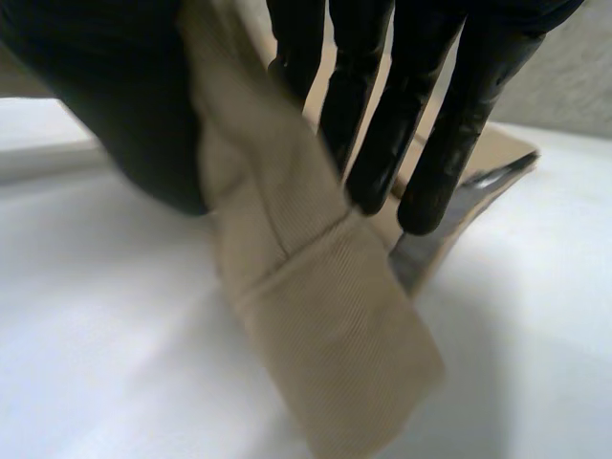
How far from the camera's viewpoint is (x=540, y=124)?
572mm

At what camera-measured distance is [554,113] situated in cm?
55.8

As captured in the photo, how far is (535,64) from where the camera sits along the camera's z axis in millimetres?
551

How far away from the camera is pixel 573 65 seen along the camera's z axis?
527 mm

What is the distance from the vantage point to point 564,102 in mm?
547

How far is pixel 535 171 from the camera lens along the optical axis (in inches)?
16.51

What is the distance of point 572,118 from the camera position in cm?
54.7

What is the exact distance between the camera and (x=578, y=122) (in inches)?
21.46
